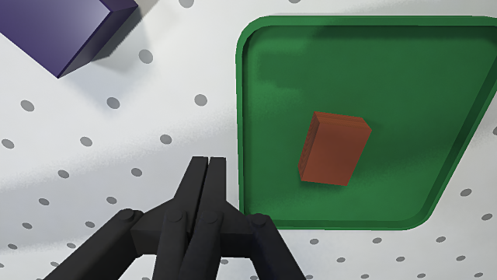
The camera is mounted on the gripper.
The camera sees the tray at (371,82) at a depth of 188 mm.
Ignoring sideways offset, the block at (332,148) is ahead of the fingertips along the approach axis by 72 mm.
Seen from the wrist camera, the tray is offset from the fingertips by 105 mm to the right.
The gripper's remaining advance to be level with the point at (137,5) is 92 mm.
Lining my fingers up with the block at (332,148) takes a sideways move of 79 mm to the right.
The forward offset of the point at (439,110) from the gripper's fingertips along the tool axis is 92 mm.
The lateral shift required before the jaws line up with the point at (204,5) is 12 mm to the left.
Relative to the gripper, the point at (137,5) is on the left.
